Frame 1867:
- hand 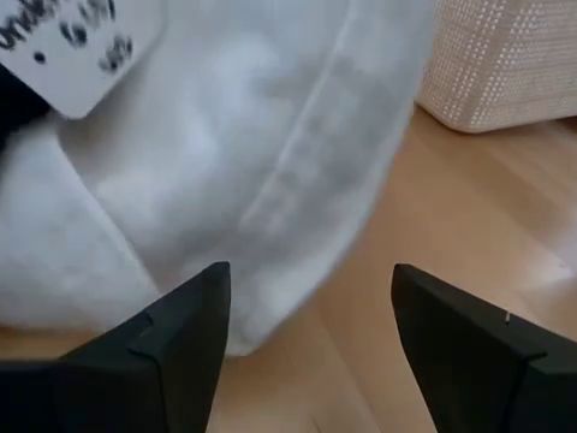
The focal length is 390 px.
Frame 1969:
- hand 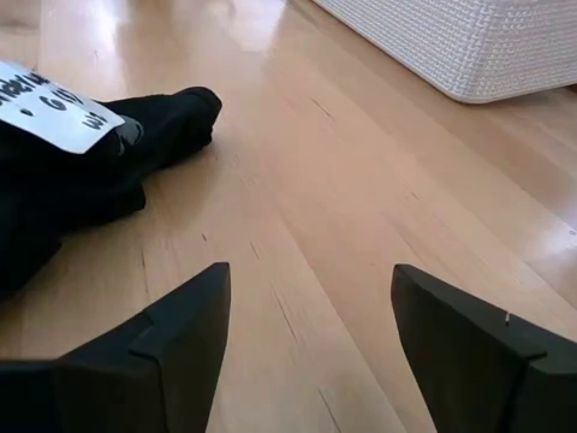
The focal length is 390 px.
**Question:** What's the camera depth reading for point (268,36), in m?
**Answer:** ~0.350 metres

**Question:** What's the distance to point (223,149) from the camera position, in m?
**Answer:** ~0.213 metres

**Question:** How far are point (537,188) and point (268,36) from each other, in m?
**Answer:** ~0.249 metres

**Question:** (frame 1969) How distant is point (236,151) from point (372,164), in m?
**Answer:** ~0.077 metres

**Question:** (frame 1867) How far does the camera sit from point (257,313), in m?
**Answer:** ~0.123 metres

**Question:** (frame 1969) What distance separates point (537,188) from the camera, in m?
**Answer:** ~0.224 metres

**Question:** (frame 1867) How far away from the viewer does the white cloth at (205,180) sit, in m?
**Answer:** ~0.111 metres

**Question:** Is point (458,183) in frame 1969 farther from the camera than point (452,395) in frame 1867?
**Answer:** yes

